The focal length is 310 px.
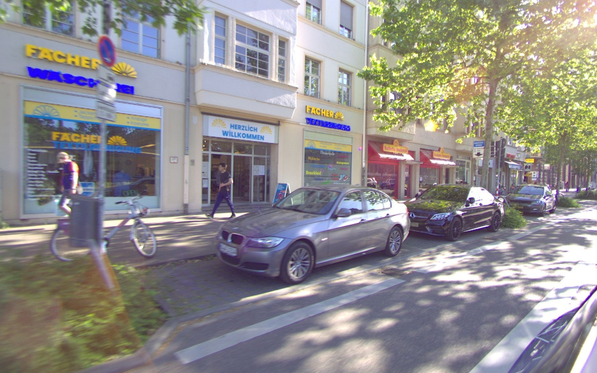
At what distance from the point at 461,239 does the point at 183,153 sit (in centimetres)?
900

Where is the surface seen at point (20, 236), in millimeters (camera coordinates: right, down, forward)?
(-6088, 1063, 6797)

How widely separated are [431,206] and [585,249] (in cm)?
332

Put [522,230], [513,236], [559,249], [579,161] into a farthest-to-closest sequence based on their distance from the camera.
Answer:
[579,161], [522,230], [513,236], [559,249]

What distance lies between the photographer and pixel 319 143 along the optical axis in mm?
14956

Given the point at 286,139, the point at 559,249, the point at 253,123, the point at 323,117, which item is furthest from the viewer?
the point at 323,117

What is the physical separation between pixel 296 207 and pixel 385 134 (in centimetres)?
1344

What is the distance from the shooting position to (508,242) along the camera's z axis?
26.7 ft

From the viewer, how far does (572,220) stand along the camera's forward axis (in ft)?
42.2

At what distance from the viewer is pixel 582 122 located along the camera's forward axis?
70.8ft

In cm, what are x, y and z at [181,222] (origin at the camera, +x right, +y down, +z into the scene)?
(-338, 101, 898)

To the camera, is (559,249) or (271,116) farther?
(271,116)

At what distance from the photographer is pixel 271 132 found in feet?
43.1

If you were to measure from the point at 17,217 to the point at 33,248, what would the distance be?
3.07m

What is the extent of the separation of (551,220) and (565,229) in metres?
2.40

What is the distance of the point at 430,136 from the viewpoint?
21913mm

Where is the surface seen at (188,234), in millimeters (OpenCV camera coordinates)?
(-2633, 1101, 7440)

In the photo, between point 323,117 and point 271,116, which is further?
point 323,117

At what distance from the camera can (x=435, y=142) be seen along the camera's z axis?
22.4 m

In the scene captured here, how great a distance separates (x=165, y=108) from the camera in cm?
1032

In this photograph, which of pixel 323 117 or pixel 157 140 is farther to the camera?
pixel 323 117

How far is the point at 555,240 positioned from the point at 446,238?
9.57ft

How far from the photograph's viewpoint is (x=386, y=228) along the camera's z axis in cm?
624
